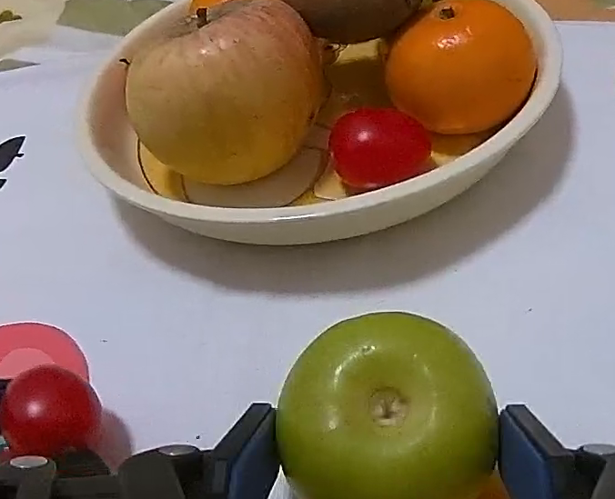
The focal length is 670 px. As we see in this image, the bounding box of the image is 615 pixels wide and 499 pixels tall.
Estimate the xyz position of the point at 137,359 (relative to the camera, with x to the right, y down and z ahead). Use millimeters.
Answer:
(-57, 36, 220)

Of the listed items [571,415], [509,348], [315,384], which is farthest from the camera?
[509,348]

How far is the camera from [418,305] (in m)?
0.213

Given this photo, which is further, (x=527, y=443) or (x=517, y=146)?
(x=517, y=146)

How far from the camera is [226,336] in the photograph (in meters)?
0.220

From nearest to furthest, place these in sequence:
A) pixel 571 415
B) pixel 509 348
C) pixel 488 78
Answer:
pixel 571 415
pixel 509 348
pixel 488 78

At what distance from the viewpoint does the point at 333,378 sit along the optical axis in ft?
0.432

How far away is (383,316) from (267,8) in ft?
0.441

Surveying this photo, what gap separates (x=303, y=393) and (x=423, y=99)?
0.141 m

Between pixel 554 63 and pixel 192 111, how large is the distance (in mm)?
132

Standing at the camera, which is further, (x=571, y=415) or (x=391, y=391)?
(x=571, y=415)

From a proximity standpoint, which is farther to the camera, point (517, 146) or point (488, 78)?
point (517, 146)

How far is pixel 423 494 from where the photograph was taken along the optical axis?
122 millimetres

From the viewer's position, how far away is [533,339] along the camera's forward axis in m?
0.197

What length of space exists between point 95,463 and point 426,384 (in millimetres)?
97

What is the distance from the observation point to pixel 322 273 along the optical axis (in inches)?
9.04

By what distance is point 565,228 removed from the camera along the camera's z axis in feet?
0.735

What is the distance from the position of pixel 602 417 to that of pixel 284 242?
114mm

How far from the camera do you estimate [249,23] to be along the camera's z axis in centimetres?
22.0

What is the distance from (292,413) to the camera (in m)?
0.133

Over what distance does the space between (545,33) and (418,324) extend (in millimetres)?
168

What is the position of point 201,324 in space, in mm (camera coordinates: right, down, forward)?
(-36, 25, 225)

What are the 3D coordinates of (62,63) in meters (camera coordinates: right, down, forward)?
(-0.153, -0.114, 0.390)
